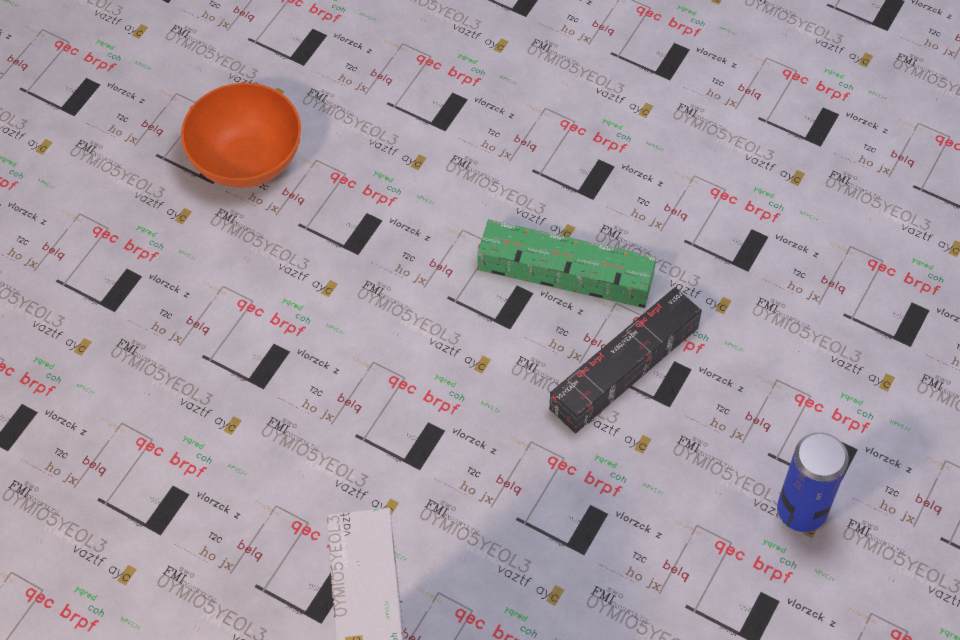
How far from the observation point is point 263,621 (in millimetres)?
1872

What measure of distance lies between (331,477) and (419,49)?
22.63 inches

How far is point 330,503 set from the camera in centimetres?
193.7

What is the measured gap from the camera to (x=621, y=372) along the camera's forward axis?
1.966 meters

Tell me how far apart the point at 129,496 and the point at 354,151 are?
49.3 cm

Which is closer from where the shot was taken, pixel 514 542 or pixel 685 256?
pixel 514 542

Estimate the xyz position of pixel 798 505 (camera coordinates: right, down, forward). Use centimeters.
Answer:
(32.2, 18.7, 186.6)

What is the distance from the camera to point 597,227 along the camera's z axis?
82.94 inches

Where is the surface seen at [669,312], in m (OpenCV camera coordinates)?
(0.205, -0.008, 2.003)

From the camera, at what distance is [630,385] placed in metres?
2.000

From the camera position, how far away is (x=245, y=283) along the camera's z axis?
2.071m

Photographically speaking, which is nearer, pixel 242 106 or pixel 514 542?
pixel 514 542

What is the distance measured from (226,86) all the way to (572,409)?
0.570m

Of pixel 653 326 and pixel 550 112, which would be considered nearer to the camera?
pixel 653 326

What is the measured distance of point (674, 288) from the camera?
201.8 centimetres

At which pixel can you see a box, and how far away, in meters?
[624, 360], 1.973 meters

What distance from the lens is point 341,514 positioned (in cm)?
159.0

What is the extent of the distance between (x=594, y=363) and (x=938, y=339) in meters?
0.388
